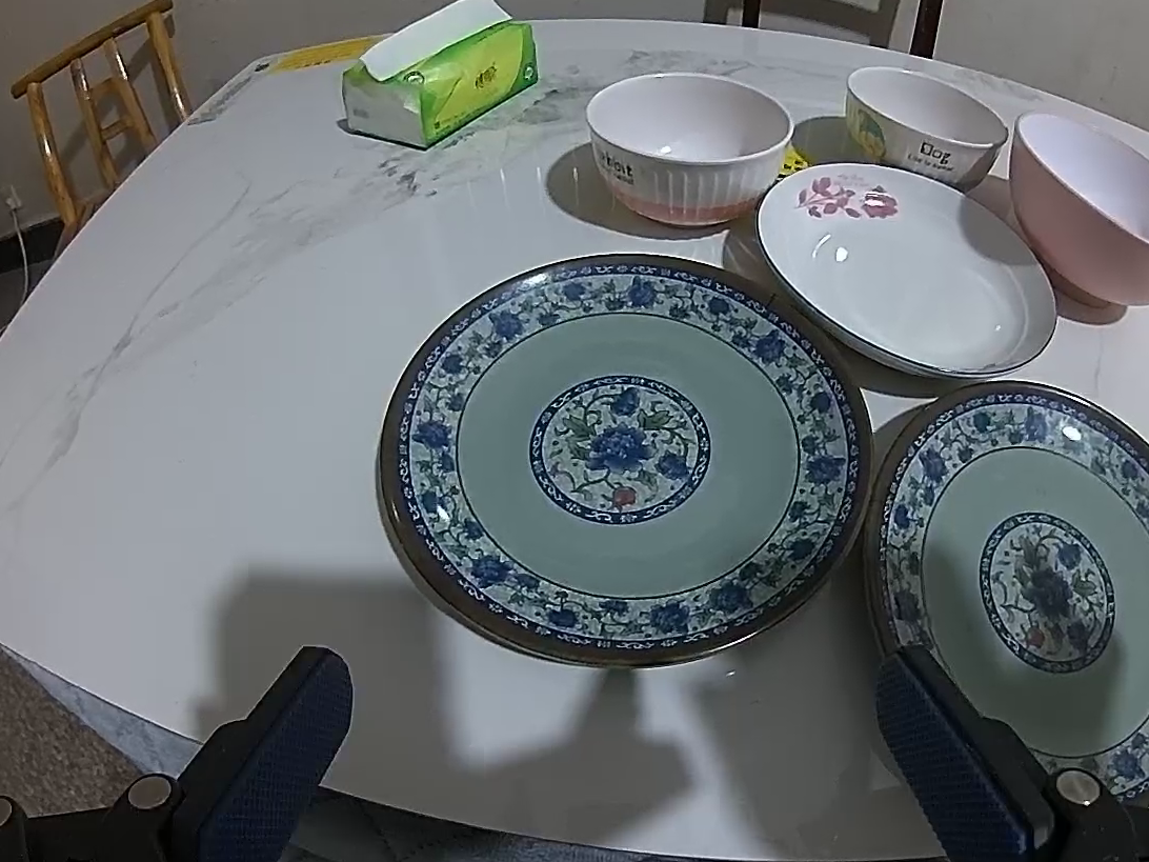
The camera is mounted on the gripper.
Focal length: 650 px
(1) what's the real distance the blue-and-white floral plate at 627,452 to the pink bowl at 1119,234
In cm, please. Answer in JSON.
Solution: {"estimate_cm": 28.3}
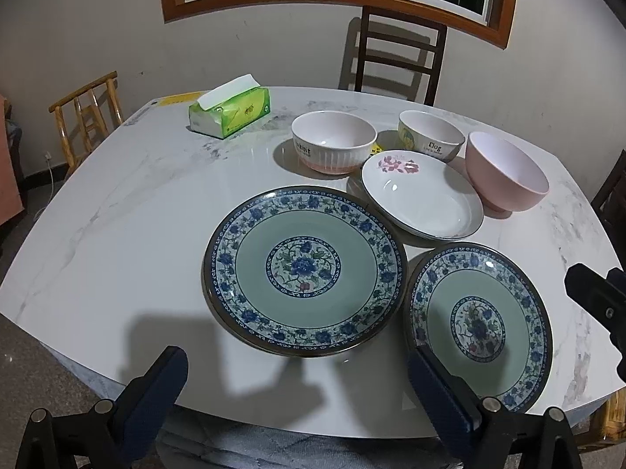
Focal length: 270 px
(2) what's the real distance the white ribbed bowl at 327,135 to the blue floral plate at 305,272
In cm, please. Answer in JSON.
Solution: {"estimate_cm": 23.5}
